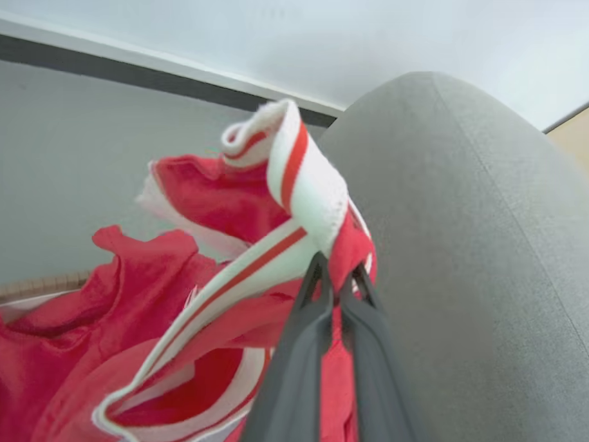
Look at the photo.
pixel x=483, y=278 range from camera: 32 centimetres
pixel x=587, y=124 range from camera: 115 centimetres
pixel x=28, y=247 range from camera: 36 centimetres
pixel x=513, y=270 range from camera: 30 centimetres
pixel x=490, y=137 range from camera: 36 centimetres
pixel x=129, y=224 range from camera: 43 centimetres
pixel x=156, y=306 z distance from camera: 25 centimetres
